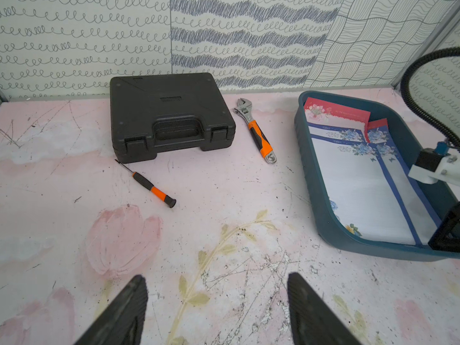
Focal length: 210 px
left or right from the jaws to the black tool case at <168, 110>: left
the orange-and-black tool handle at <136, 175> sideways distance from gripper: left 14.2 centimeters
fingertips to the black tool case along approach axis: 35.1 centimeters
